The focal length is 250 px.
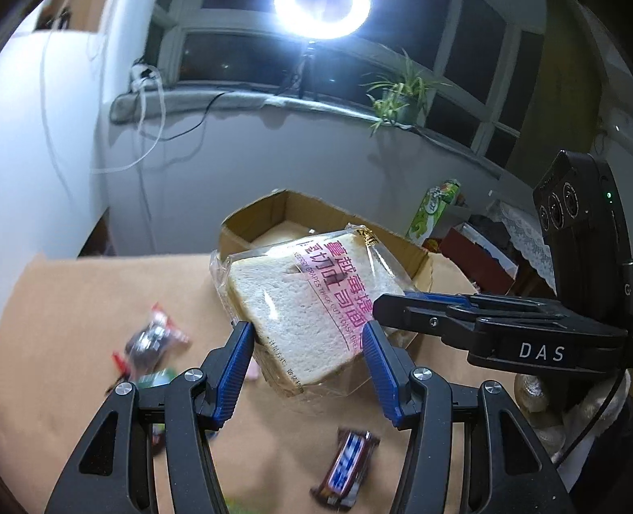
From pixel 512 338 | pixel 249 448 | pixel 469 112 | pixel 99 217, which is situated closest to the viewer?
pixel 512 338

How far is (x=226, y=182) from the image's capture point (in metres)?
0.652

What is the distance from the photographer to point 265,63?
102.7 cm

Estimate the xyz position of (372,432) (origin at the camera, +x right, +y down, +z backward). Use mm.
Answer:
(55, 169, -193)

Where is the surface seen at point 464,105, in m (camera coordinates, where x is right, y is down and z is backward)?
(1.132, -1.157, -1.393)

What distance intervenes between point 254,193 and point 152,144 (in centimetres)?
33.9

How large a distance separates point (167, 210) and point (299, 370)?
0.718 meters

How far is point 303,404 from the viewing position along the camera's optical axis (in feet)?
0.676

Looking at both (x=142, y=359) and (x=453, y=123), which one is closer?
(x=142, y=359)

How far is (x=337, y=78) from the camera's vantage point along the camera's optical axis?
116.7 centimetres

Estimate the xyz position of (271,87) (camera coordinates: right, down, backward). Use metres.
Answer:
(-0.237, -0.931, -1.127)

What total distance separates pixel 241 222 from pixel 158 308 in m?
0.158

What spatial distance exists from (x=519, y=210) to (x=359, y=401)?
131.7 cm

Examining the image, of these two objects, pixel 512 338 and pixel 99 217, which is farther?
pixel 99 217

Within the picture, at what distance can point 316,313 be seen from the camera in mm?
122

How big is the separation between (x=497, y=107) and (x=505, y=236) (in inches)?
54.67

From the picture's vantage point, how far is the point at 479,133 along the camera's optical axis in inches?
63.05

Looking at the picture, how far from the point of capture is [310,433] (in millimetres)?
184

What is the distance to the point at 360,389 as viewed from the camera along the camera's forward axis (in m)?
0.231

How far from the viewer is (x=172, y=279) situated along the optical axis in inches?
10.91

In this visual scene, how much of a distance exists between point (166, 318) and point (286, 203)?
270 mm

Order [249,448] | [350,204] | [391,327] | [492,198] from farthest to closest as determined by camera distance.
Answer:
[492,198] → [350,204] → [249,448] → [391,327]
